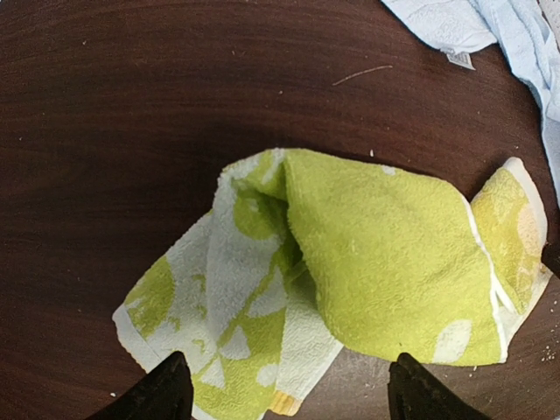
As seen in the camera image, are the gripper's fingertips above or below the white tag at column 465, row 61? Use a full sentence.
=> In the camera image, the gripper's fingertips are below the white tag at column 465, row 61.
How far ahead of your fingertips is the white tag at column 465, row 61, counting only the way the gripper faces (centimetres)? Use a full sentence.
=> In the pointing direction, the distance still to close between the jaws and the white tag at column 465, row 61 is 18.8 cm.
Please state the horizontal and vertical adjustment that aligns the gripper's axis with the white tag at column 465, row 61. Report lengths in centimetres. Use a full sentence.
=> To line the gripper up with the white tag at column 465, row 61 in its own frame, it should move 16.0 cm to the right and 13.1 cm up.
